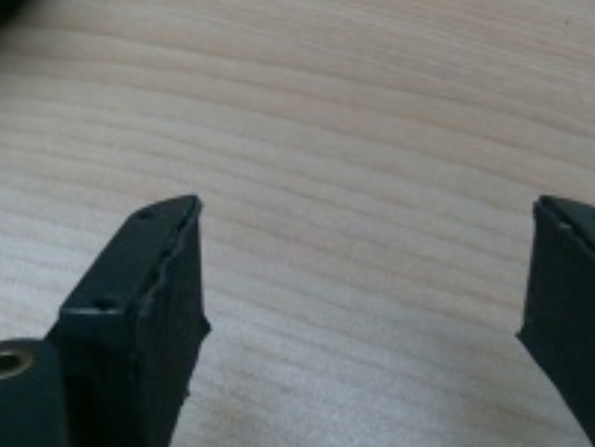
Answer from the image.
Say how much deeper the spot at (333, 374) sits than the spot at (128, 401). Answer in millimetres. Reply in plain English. My estimate is 52 mm.
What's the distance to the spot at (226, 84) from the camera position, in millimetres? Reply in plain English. It's roughly 160 mm from the lens.
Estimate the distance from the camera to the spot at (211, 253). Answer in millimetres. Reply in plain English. Looks like 137 mm.
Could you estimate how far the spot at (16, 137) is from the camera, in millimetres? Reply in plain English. The depth is 155 mm.
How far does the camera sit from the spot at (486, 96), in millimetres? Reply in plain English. Depth: 154 mm.
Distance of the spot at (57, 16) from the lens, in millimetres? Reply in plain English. Looks like 175 mm.
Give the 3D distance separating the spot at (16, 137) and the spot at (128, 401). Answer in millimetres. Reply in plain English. About 105 mm.
